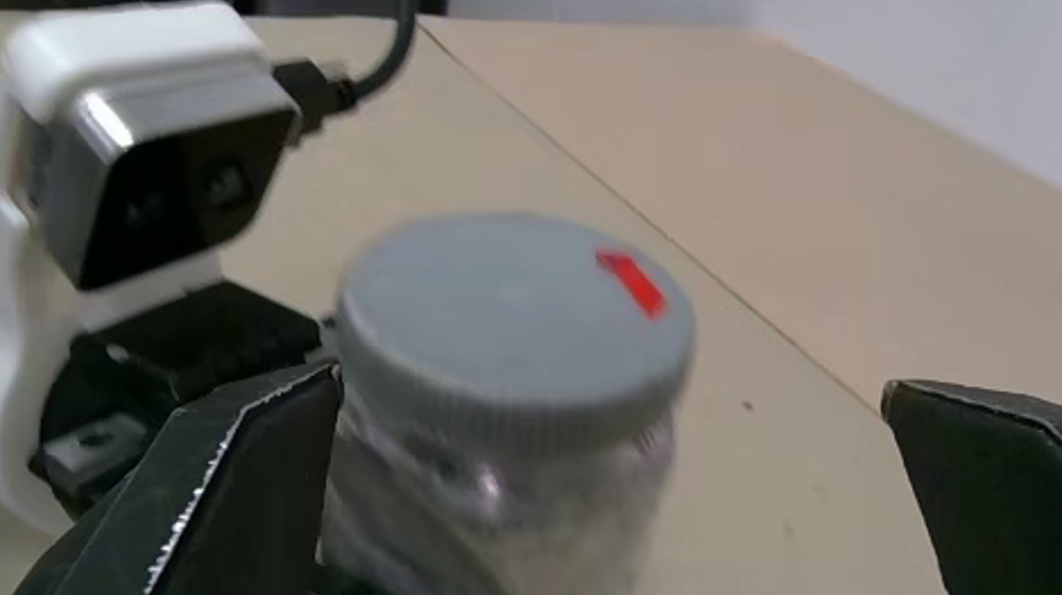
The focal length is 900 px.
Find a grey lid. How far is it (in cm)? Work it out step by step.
Pixel: (501, 331)
Edge pixels: (340, 332), (694, 332)
Apparent size = 694 − 340 = 354 px
Real size ≈ 4.7 cm
Distance = focal length × real size / apparent size = 900 × 4.7 / 354 = 11.9 cm
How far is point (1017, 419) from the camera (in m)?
0.079
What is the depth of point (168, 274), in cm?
17.6
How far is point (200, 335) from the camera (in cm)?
17.4
